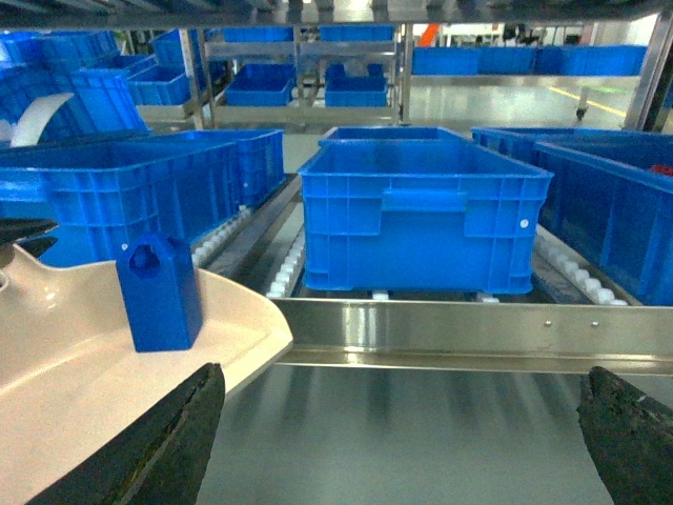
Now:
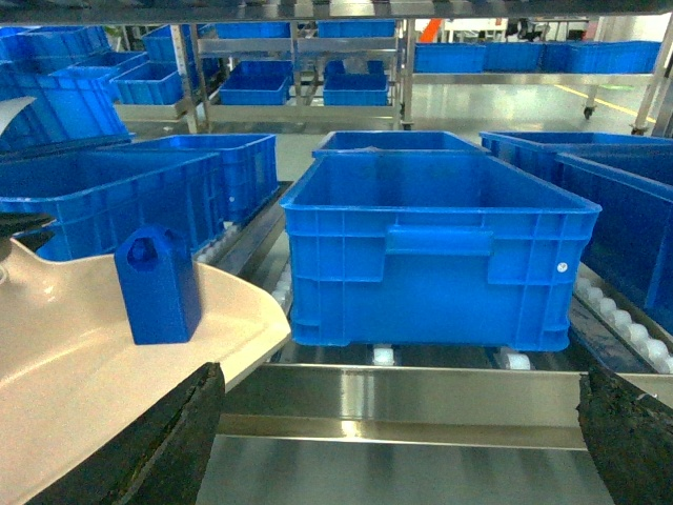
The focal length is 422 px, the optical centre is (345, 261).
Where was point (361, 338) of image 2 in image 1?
[362, 284]
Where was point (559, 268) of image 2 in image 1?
[522, 224]
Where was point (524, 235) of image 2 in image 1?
[492, 196]
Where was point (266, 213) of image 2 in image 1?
[275, 199]
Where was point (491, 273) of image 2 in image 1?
[467, 227]
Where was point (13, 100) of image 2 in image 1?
[52, 96]
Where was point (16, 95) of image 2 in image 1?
[53, 91]
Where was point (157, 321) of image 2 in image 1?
moved
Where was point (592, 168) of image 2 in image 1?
[561, 153]
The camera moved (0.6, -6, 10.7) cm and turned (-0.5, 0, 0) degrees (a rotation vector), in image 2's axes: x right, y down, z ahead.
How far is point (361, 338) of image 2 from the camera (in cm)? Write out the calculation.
Same point in image 1: (362, 284)
Lens distortion: small
Corrected for the turn = (362, 284) rotated by (0.5, 0, 0) degrees = (362, 280)
Disparity in y = 280 - 338 = -58 px
Pixels from centre = 280 - 261 = 19 px
Depth = (focal length · move down - pixels from centre · move ahead) / disparity = (422 · (-6) - 19 · 10.7) / (-58) = (-2532 - 203.3) / (-58) = -2735.3 / (-58) = 47.2 cm
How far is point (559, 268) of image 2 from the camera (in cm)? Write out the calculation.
Same point in image 1: (522, 224)
Lens distortion: small
Corrected for the turn = (522, 224) rotated by (0.5, 0, 0) degrees = (522, 220)
Disparity in y = 220 - 268 = -48 px
Pixels from centre = 220 - 261 = -41 px
Depth = (focal length · move down - pixels from centre · move ahead) / disparity = (422 · (-6) - (-41) · 10.7) / (-48) = (-2532 - (-438.7)) / (-48) = -2093.3 / (-48) = 43.6 cm
